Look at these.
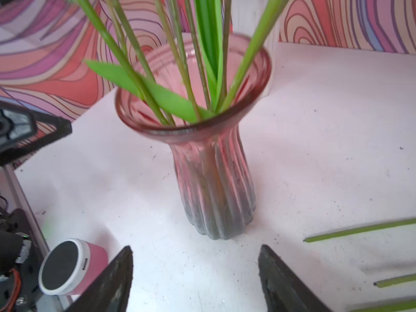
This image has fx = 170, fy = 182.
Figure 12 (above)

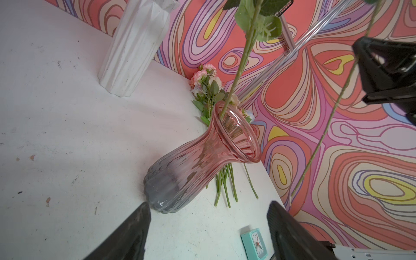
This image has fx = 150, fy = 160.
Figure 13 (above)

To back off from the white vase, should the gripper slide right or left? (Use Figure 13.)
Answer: right
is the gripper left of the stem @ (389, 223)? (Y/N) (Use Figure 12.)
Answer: Y
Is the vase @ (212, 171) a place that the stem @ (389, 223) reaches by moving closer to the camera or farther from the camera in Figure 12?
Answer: closer
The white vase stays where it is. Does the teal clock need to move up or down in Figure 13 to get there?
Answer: up
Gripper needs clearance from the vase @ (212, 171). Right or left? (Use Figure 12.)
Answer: left
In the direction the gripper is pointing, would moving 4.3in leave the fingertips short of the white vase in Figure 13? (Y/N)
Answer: Y
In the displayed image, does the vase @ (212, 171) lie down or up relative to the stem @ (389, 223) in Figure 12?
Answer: up
